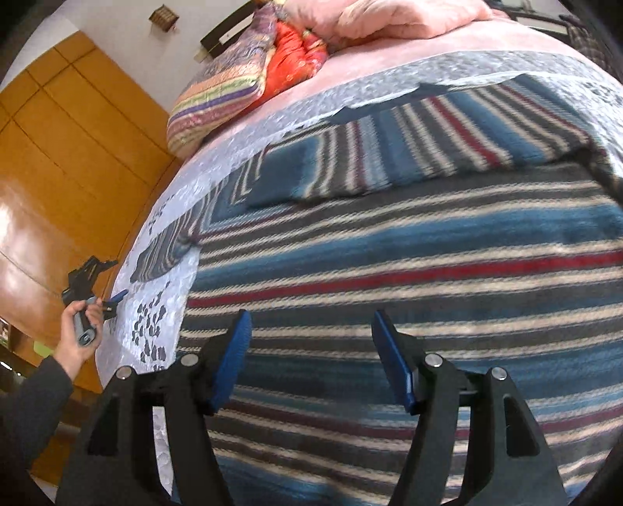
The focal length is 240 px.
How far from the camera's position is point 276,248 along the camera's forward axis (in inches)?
9.59

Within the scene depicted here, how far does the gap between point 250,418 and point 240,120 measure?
2.713ft

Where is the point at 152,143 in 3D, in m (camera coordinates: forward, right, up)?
(1.680, -1.514, 1.045)

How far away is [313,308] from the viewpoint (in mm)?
188

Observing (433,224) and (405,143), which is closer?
(433,224)

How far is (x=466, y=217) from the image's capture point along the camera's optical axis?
0.502 feet

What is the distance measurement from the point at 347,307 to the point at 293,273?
0.064 metres

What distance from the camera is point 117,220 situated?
4.573 ft

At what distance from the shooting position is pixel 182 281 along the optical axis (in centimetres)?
33.9

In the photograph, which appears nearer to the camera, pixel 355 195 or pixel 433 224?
pixel 433 224

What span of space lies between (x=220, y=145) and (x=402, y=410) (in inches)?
30.26

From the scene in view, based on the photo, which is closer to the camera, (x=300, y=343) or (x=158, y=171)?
(x=300, y=343)

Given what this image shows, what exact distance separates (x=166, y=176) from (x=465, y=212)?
7.698 feet

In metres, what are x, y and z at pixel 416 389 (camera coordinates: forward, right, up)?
(0.063, 0.033, -0.043)

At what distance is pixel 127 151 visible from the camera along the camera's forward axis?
57.19 inches

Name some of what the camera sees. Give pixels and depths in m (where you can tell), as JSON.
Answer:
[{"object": "dark sleeve", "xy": [35, 394]}, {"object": "grey-white bedspread", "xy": [163, 322], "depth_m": 0.316}, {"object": "orange-red cushion", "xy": [296, 58], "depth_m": 0.587}, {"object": "pink quilt", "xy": [389, 19]}]

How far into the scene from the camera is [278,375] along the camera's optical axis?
17.3 centimetres

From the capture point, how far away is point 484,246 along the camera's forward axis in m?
0.136
